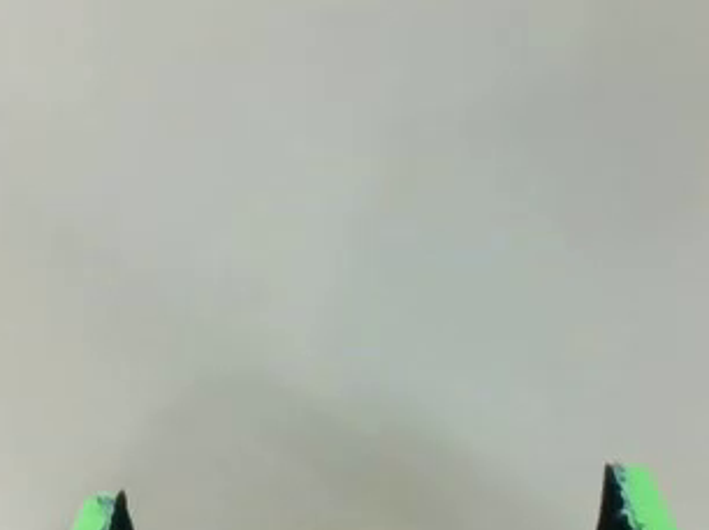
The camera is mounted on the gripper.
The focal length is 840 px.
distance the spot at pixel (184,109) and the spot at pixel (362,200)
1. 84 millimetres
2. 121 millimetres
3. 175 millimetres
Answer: 1.
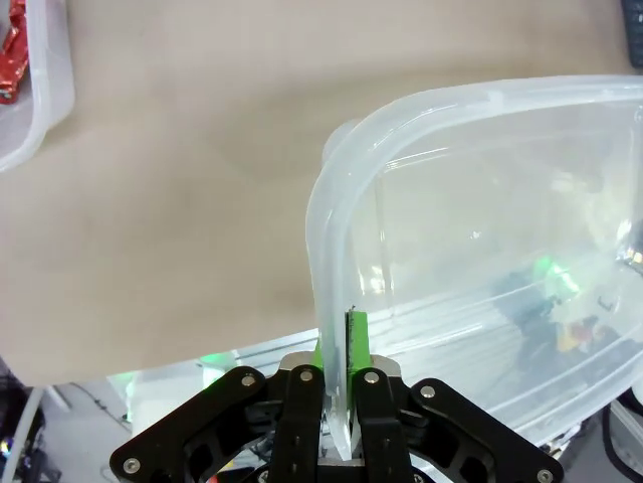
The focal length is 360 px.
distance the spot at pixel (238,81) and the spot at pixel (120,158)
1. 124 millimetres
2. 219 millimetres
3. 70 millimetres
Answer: 1.
